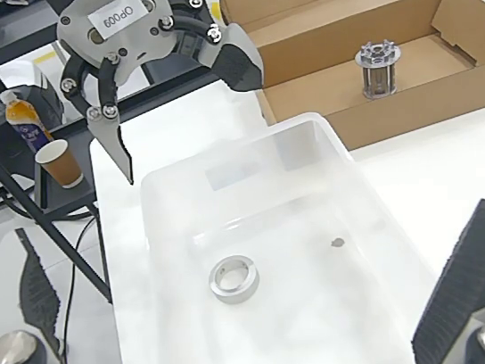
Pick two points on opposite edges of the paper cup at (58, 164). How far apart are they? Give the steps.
Real size ≈ 12.6 cm
Edge pixels: (48, 144), (71, 187)
Size in pixels = √((71 - 48)² + (187 - 144)²) = 49 px
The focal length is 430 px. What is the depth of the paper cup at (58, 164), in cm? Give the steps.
Distance = focal length × real size / size in pixels = 430 × 12.6 / 49 = 110.6 cm
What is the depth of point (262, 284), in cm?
41.5
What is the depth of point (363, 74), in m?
0.58
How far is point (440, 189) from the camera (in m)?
0.44
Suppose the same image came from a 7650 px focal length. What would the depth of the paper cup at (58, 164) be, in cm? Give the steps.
Distance = focal length × real size / size in pixels = 7650 × 12.6 / 49 = 1967.1 cm
